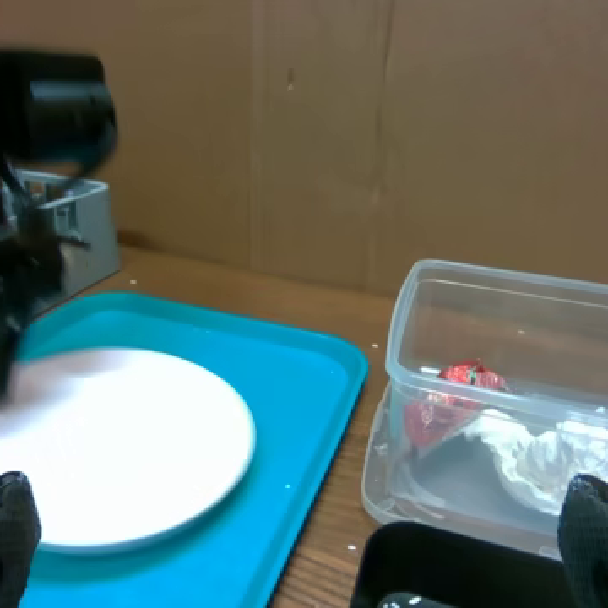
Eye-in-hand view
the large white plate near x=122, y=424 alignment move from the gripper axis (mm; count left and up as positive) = (125, -170)
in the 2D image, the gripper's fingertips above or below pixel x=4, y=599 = above
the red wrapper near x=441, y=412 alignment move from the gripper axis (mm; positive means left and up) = (-79, -110)
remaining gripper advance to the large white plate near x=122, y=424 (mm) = 244
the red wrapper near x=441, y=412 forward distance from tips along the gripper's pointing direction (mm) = 178
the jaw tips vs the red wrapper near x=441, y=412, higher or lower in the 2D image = lower
